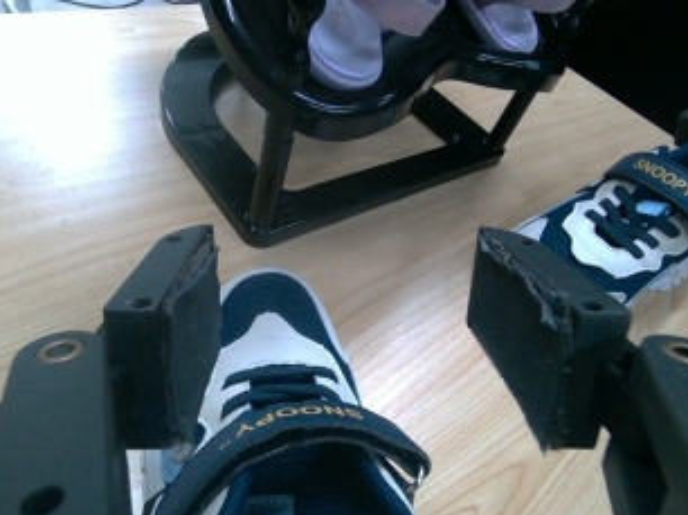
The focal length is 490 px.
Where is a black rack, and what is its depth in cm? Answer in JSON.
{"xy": [250, 50], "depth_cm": 23.0}
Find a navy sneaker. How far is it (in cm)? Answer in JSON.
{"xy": [635, 228], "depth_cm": 32.0}
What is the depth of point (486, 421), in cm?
26.7
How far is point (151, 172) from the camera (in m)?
0.33
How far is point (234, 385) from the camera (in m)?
0.18
